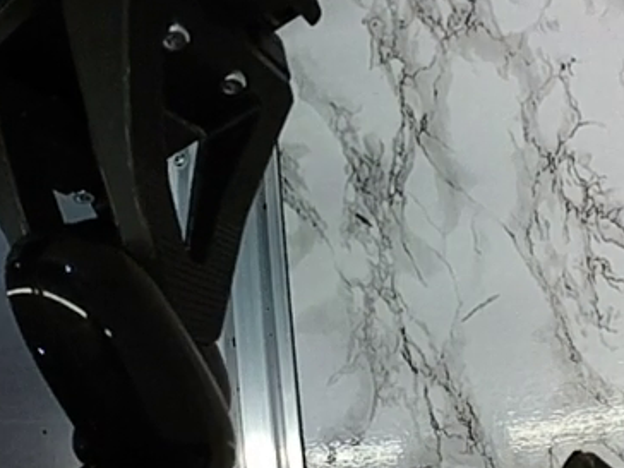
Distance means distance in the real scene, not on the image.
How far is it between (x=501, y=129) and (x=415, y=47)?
0.092 metres

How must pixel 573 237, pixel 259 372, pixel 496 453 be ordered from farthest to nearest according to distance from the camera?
1. pixel 259 372
2. pixel 573 237
3. pixel 496 453

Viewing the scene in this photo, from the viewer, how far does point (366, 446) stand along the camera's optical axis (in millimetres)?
353

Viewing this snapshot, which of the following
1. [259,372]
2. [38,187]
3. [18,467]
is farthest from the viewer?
[18,467]

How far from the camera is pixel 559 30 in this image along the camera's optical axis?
0.398 meters

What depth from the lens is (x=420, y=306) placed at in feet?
1.212

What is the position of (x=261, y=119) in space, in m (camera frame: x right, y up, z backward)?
(-0.013, 0.028, -0.144)

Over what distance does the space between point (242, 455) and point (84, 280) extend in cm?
32.2

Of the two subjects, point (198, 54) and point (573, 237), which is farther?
point (573, 237)

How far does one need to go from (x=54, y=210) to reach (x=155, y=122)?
3.3 cm

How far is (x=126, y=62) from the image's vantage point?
10.7 centimetres

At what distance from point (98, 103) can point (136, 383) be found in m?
0.057

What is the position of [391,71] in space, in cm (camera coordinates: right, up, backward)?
(5.8, 11.9, -42.1)

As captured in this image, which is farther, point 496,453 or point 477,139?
point 477,139

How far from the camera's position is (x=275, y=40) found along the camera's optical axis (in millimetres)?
159

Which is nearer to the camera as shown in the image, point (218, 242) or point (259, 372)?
point (218, 242)

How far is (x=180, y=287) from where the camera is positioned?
0.353ft

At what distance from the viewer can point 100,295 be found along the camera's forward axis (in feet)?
0.263

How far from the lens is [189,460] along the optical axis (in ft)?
0.259

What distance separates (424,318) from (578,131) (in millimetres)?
167

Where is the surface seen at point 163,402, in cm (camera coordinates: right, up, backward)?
(-2.1, -2.3, -7.8)

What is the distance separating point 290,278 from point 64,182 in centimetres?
26.6

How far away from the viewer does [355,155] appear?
409 mm
